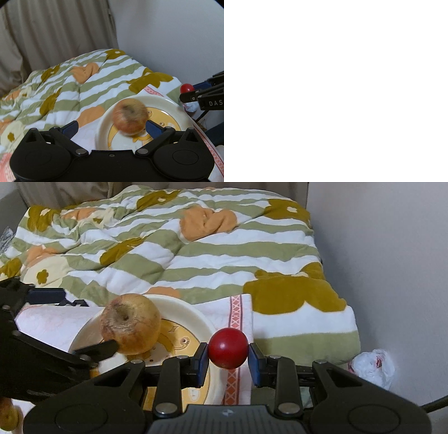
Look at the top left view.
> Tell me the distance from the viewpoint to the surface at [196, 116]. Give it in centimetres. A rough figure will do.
Approximately 57 centimetres.
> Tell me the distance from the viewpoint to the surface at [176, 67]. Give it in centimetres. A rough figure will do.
Approximately 61 centimetres.
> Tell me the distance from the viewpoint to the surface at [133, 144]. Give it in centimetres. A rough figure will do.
Approximately 19 centimetres.
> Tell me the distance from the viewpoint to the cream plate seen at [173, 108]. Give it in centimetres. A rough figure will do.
Approximately 21 centimetres.
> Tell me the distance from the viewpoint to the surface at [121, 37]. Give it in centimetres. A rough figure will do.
Approximately 100 centimetres.
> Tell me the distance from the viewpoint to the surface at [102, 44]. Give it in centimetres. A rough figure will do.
Approximately 122 centimetres.
